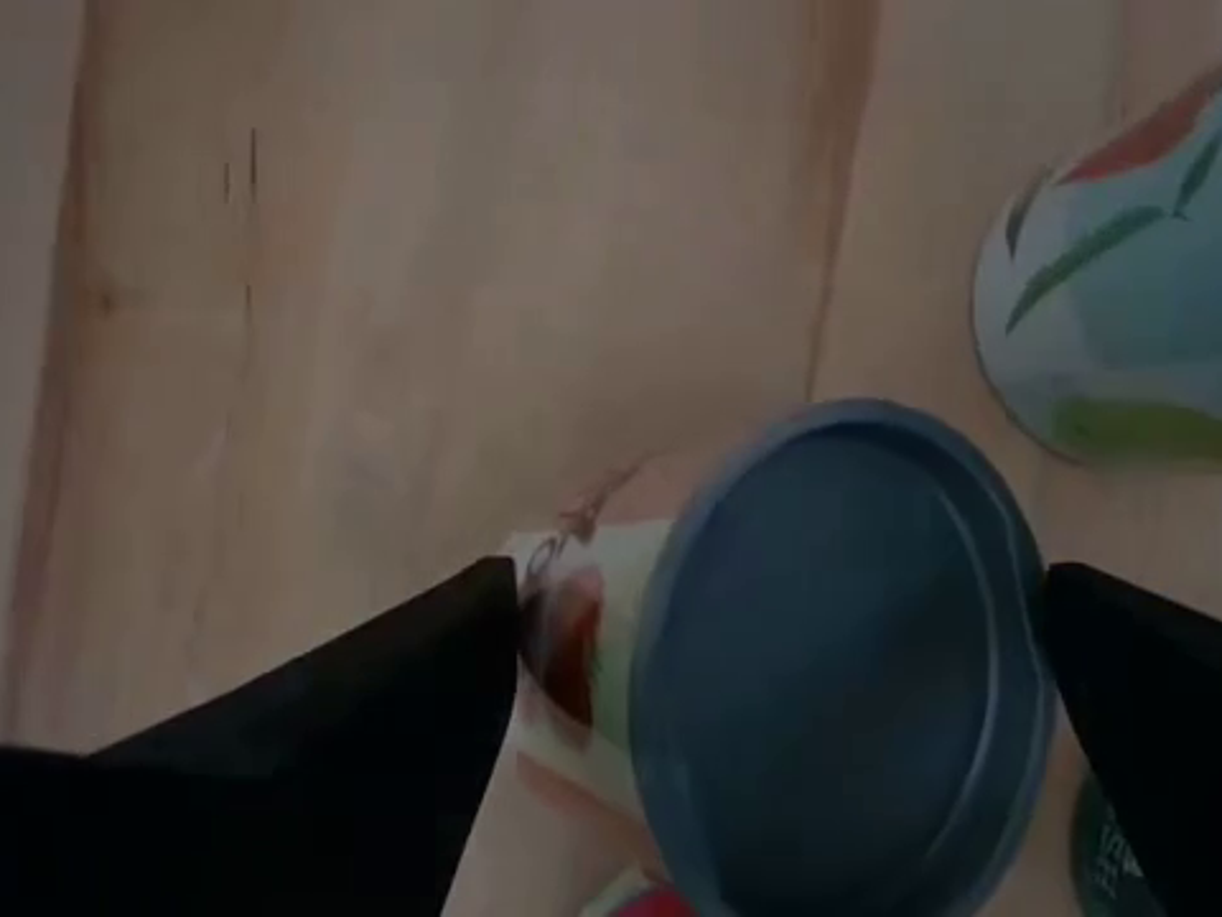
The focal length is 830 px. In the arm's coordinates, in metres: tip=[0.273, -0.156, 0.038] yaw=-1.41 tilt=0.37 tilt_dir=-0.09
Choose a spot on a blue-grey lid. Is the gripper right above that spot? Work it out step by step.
Blue-grey lid: at (841, 699)
Going straight down, the gripper lands at: (802, 610)
Offset right in the picture: about 0.004 m
Offset up in the picture: about -0.009 m
Picture right, in the arm's axes = (cos(yaw), sin(yaw)) = (cos(-1.41), sin(-1.41)) = (0.160, -0.987)
Picture up, in the arm's axes = (-sin(yaw), cos(yaw)) = (0.987, 0.160)
Move = offset right * picture right + offset up * picture up = 0.004 * (0.160, -0.987) + (-0.009) * (0.987, 0.160) = (-0.008, -0.005) m
Target = tip + move = (0.273, -0.156) + (-0.008, -0.005) = (0.265, -0.161) m
Distance to move = sqrt((-0.008)^2 + (-0.005)^2) = 0.009 m
Lined up (within 0.02 m)? 0.009 < 0.02, so yes
